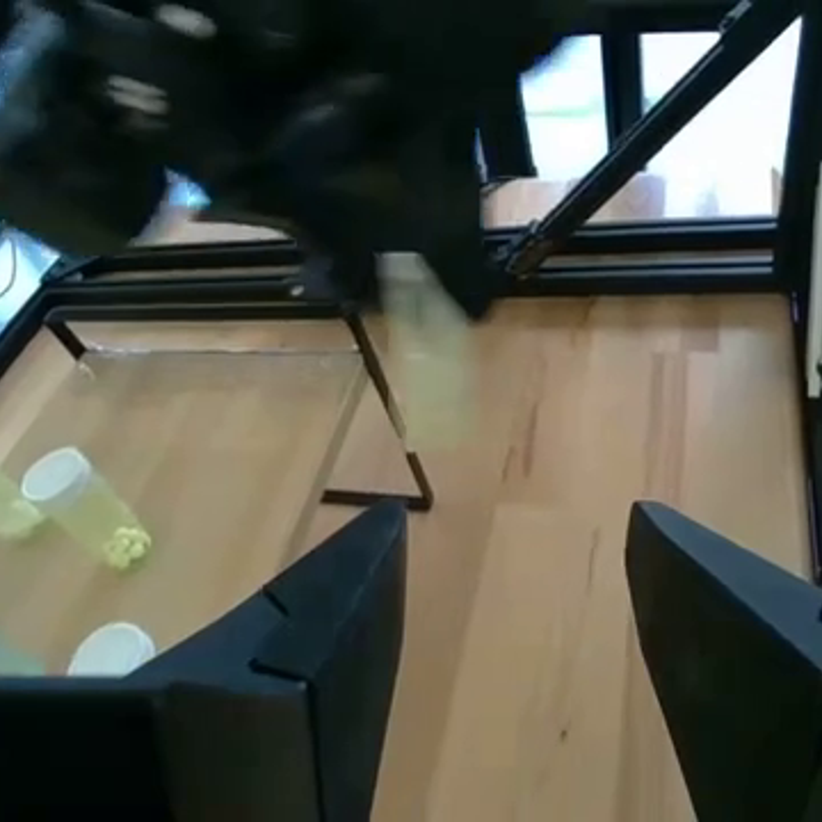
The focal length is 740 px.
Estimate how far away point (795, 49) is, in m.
0.467
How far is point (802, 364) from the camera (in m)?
0.518
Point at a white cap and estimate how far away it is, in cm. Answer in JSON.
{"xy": [115, 649], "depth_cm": 23.9}
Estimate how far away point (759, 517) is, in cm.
44.9
